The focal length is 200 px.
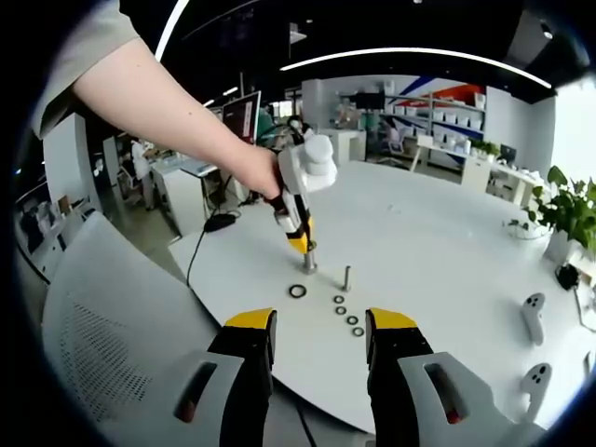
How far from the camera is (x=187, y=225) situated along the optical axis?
179.4 centimetres

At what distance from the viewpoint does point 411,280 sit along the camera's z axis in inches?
14.03

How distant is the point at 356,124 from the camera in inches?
164.41

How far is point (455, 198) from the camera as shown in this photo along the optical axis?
712 millimetres

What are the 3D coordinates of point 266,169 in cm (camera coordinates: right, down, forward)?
(-6.1, -7.5, 25.7)

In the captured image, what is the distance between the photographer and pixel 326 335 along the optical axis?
0.895 feet

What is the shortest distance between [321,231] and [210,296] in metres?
0.326

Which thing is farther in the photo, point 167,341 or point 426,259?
point 426,259

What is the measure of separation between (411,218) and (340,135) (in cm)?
320.6

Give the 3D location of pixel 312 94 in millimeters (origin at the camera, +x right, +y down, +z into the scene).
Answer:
(15, -3944, 5048)

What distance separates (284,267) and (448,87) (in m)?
5.830

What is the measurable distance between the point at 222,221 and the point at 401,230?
53.6cm

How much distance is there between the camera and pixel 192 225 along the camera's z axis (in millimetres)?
1831

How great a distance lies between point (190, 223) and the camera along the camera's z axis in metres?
1.813

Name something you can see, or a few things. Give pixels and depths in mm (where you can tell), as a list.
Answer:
- thin upright stud [346,283]: 343 mm
- short upright stud [308,264]: 390 mm
- grey mesh chair [92,326]

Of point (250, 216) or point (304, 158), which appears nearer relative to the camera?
point (304, 158)

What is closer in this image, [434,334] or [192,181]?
[434,334]

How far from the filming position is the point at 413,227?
1.734 ft
